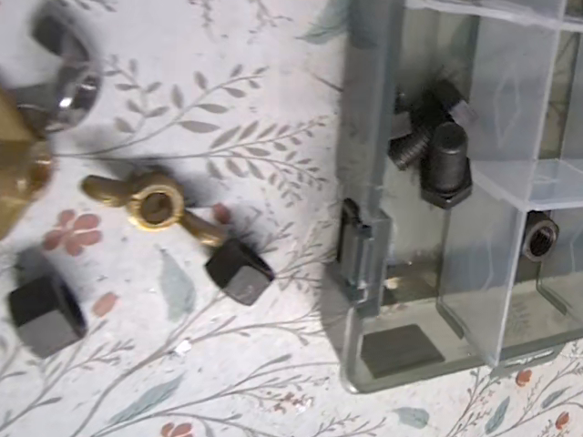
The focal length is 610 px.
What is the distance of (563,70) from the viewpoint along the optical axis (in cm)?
29.1

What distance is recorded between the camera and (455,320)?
296mm

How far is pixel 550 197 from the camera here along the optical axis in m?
0.25

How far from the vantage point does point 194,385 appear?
0.969ft

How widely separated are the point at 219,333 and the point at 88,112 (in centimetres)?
9.9

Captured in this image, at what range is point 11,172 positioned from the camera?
23.0cm

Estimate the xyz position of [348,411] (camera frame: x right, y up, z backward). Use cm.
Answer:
(3.1, -8.8, -32.6)

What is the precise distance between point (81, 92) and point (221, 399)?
13.6cm

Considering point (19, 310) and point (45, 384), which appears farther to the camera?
point (45, 384)

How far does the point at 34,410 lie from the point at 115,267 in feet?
0.18

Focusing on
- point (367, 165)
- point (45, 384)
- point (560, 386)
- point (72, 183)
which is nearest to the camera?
point (367, 165)

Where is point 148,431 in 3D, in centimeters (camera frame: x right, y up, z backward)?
(-5.1, -7.9, -29.8)

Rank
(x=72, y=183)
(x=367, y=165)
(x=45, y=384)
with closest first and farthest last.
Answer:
(x=367, y=165), (x=72, y=183), (x=45, y=384)

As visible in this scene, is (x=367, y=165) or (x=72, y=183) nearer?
(x=367, y=165)

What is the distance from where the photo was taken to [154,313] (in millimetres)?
279

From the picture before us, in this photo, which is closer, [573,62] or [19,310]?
[19,310]

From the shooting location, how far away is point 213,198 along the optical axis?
0.878 ft

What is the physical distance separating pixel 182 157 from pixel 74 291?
0.06 metres

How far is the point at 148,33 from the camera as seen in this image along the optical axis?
9.43 inches

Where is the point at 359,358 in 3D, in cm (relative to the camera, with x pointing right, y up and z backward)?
(2.8, -5.1, -25.4)

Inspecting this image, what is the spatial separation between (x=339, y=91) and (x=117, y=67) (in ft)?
0.26

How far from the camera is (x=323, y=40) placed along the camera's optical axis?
254mm

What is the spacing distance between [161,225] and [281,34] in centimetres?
7.9
